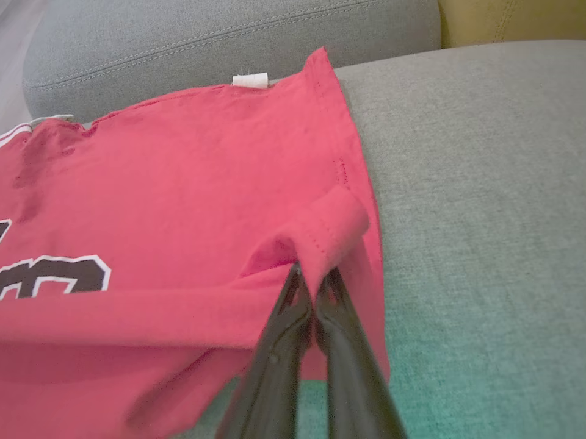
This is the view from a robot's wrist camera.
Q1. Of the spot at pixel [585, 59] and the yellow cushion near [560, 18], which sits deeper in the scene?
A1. The yellow cushion near [560, 18]

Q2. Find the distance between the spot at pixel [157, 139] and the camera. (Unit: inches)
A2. 8.4 in

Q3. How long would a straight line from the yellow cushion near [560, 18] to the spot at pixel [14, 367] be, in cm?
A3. 50.8 cm

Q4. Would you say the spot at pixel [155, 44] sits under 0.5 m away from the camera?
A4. Yes

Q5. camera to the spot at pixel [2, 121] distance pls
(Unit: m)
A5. 0.988 m

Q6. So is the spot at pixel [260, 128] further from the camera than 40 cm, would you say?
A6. No

